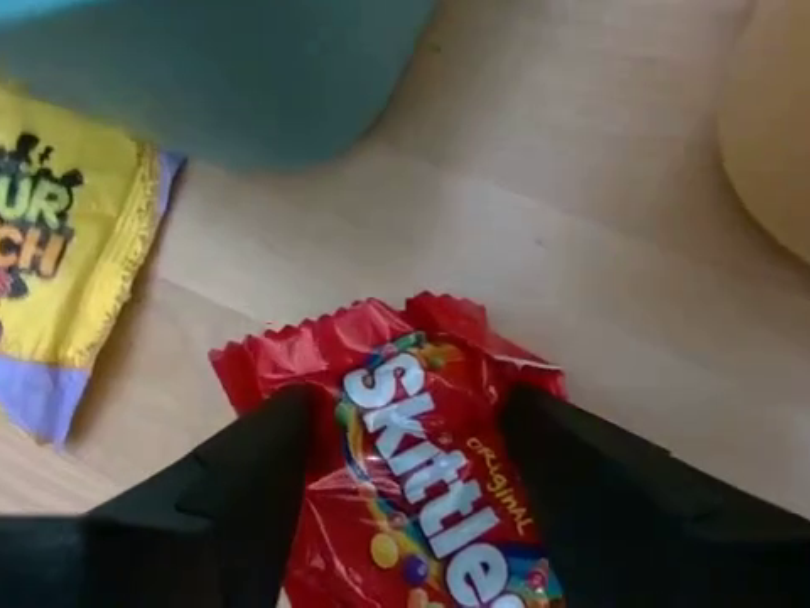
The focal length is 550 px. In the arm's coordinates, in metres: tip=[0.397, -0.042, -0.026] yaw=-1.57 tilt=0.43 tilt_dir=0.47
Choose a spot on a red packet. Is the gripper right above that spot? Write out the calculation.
Red packet: at (419, 456)
Where the gripper would land: (412, 400)
Offset right in the picture ≈ 0.004 m
Offset up in the picture ≈ -0.006 m
Picture right, in the arm's axes = (cos(yaw), sin(yaw)) = (cos(-1.57), sin(-1.57)) = (0.001, -1.000)
Picture up, in the arm's axes = (-sin(yaw), cos(yaw)) = (1.000, 0.001)
Move = offset right × picture right + offset up × picture up = 0.004 × (0.001, -1.000) + (-0.006) × (1.000, 0.001) = (-0.006, -0.004) m
Goal = tip + move = (0.397, -0.042) + (-0.006, -0.004) = (0.391, -0.046) m
Distance to move = √((-0.006)² + (-0.004)²) = 0.007 m
Lined up (within 0.02 m)? 0.007 < 0.02, so yes
